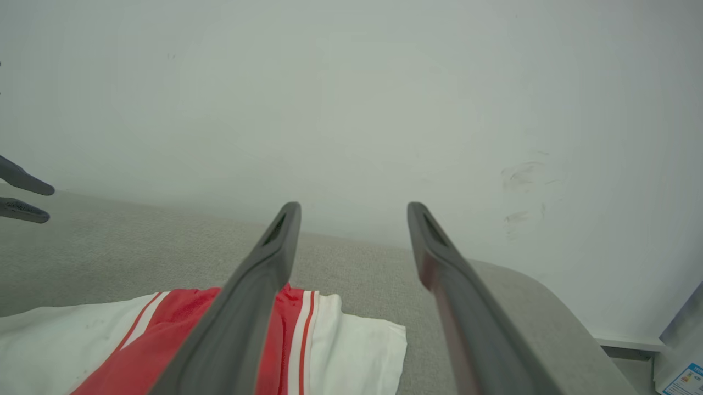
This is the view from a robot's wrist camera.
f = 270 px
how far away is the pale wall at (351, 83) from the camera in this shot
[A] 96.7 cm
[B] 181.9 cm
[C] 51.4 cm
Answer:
C
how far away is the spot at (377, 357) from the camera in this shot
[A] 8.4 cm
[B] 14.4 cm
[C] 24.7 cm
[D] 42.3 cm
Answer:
C
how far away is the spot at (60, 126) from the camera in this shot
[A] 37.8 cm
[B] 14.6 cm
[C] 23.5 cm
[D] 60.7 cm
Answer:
D
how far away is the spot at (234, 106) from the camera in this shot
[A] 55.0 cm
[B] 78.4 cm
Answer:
A
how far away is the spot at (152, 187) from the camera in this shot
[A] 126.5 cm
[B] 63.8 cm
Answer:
B
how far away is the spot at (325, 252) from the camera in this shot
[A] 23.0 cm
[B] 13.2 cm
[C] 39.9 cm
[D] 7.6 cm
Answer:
C
